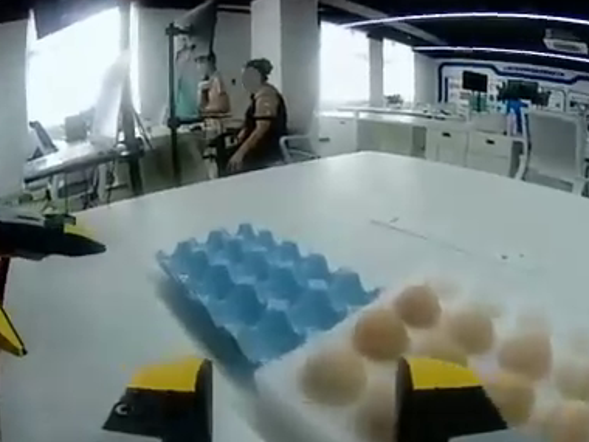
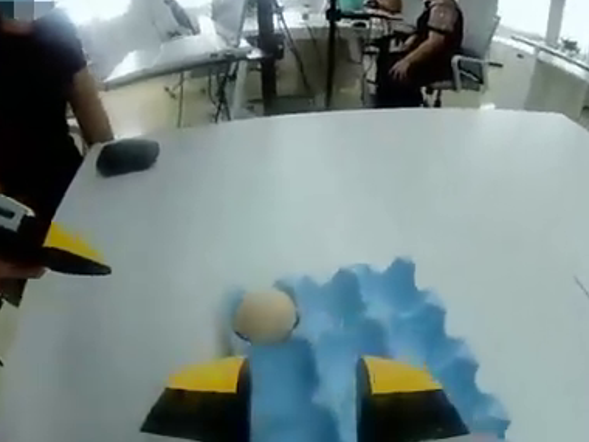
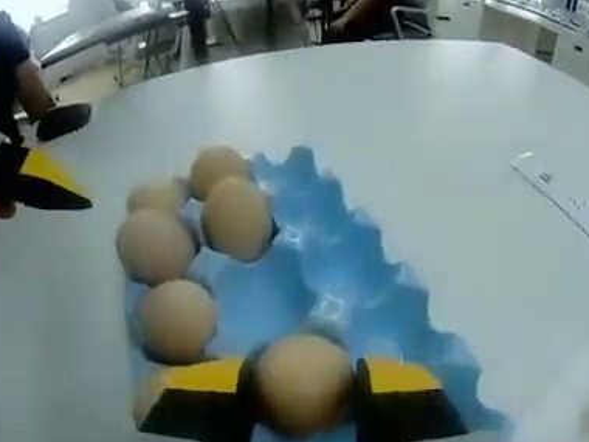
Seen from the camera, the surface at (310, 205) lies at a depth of 0.21 m.
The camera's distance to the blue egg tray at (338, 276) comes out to 0.17 m.
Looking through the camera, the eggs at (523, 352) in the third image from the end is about 0.18 m away.
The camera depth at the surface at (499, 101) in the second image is 2.60 m.
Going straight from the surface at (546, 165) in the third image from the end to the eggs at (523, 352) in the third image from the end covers 1.93 m.
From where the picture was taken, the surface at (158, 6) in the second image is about 3.23 m away.
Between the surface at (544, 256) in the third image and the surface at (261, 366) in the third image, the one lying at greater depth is the surface at (544, 256) in the third image.
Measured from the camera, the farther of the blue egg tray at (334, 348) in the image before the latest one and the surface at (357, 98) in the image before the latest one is the surface at (357, 98) in the image before the latest one.
